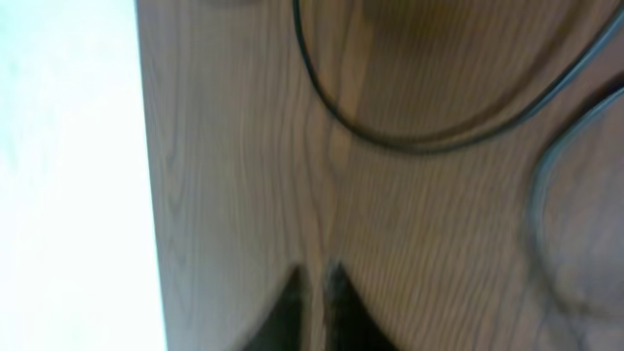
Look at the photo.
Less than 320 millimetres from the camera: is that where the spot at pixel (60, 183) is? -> No
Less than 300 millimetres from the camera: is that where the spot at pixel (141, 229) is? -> No
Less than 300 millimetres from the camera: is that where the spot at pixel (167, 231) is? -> No
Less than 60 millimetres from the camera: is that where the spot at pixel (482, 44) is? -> No
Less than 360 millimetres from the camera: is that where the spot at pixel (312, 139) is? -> Yes
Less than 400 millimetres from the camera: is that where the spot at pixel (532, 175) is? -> Yes
